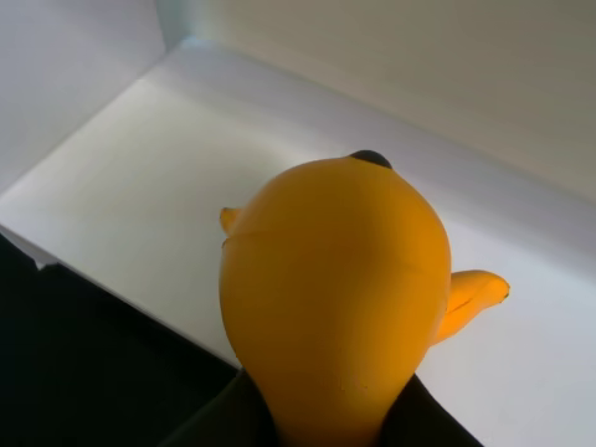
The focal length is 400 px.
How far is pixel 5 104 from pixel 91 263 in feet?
0.326

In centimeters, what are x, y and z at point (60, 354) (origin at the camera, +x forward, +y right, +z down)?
(27.5, -16.2, 8.9)

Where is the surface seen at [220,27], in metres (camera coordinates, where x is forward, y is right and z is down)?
(0.296, -0.057, -0.144)

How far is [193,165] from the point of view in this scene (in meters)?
0.249

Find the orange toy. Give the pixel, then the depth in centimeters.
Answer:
[334,292], 6.9 centimeters

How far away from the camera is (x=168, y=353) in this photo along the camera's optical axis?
0.901 feet

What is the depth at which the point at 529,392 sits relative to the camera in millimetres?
187

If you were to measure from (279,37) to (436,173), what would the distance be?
0.462 feet

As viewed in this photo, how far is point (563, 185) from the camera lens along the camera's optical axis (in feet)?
0.822

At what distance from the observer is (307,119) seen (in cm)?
27.3

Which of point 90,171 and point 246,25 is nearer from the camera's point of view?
point 90,171

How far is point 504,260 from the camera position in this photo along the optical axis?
0.735 feet

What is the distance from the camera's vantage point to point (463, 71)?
0.227 m

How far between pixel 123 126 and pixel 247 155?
0.085 metres

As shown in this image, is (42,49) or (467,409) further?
(42,49)

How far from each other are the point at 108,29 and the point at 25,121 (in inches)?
3.05

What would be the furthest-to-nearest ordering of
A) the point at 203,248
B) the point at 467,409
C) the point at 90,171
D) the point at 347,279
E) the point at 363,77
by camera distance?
the point at 363,77
the point at 90,171
the point at 203,248
the point at 467,409
the point at 347,279

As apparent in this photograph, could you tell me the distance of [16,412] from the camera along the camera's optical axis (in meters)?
0.254
